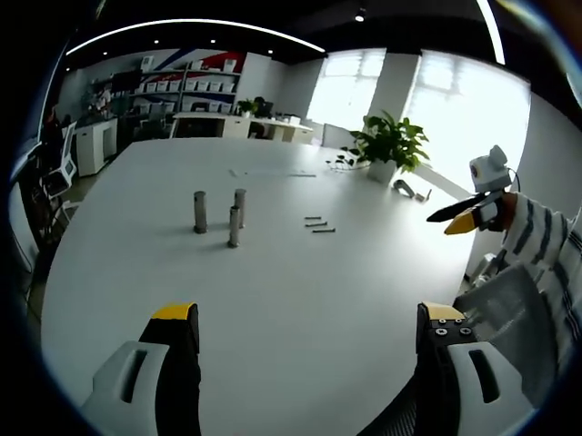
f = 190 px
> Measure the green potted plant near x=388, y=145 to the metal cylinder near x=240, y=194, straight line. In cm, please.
approximately 77.3 cm
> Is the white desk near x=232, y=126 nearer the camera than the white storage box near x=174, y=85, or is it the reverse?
the white desk
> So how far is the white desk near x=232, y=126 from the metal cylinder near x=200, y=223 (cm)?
approximately 281.4 cm
